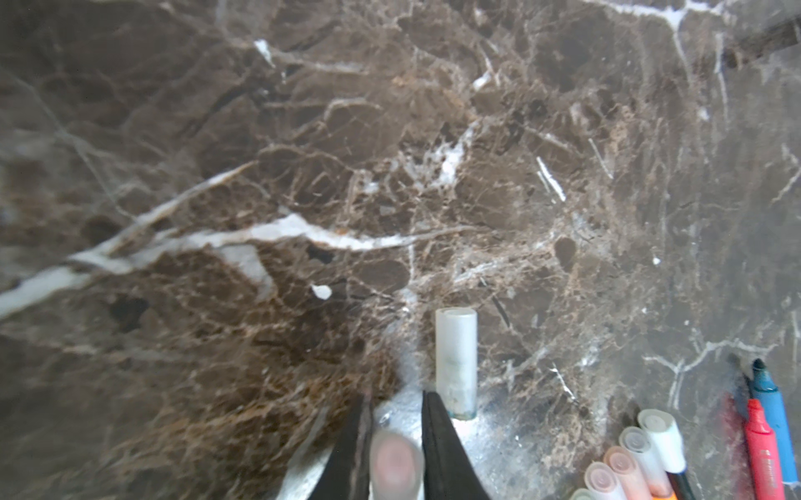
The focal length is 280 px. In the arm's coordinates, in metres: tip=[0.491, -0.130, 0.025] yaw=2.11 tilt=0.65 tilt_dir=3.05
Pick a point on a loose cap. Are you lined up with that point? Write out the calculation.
Loose cap: pixel (457, 360)
Spot straight below the gripper: (387, 397)
Offset right in the image ≈ 0.022 m
Offset up in the image ≈ 0.012 m
Image right, in the arm's axes = (cos(yaw), sin(yaw)) = (cos(2.11), sin(2.11)) = (-0.513, 0.858)
Image up, in the arm's axes = (-sin(yaw), cos(yaw)) = (-0.858, -0.513)
Move = offset right × image right + offset up × image up = 0.022 × (-0.513, 0.858) + 0.012 × (-0.858, -0.513) = (-0.022, 0.013) m
Goal = tip + move = (0.491, -0.130) + (-0.022, 0.013) = (0.469, -0.117) m
Distance to move = √((-0.022)² + 0.013²) = 0.026 m
Lined up (within 0.02 m)? 0.026 ≥ 0.02, so no
